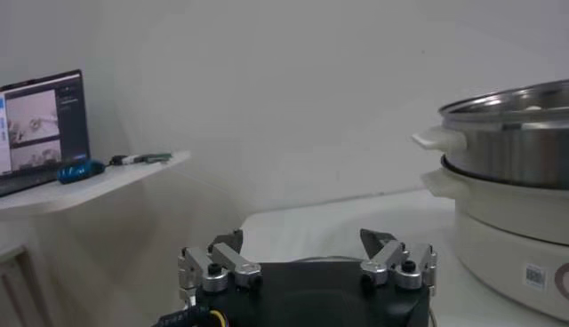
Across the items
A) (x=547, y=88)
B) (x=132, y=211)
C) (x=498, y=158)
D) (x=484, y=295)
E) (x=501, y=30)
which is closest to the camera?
(x=498, y=158)

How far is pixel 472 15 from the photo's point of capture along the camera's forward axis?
0.637 metres

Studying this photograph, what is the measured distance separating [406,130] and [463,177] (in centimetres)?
40.0

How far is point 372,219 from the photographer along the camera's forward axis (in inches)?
24.54

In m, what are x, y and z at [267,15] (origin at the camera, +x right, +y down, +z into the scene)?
(-0.050, -0.371, 0.716)

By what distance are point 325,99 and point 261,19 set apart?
0.824 feet

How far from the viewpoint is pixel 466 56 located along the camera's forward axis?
2.150 ft

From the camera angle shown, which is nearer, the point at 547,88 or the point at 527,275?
the point at 527,275

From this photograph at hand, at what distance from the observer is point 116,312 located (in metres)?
0.979

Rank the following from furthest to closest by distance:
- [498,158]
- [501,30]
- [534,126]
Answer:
[501,30] > [498,158] > [534,126]

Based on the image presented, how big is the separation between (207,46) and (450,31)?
1.916 ft

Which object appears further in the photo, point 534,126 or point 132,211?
point 132,211

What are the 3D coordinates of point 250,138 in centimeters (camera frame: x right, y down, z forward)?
(-9.9, -7.5, 78.6)

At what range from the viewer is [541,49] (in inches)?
24.55

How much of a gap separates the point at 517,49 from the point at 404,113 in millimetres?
265

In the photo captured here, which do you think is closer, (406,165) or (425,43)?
(425,43)

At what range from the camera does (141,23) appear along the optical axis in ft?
2.535

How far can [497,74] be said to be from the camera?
0.650m

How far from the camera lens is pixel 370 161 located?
747 millimetres

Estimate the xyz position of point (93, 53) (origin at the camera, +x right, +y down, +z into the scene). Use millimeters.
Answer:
(-545, -316, 813)

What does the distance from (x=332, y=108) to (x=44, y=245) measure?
1038 mm

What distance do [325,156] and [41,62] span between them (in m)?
0.868

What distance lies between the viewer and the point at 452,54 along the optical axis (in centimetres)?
66.1
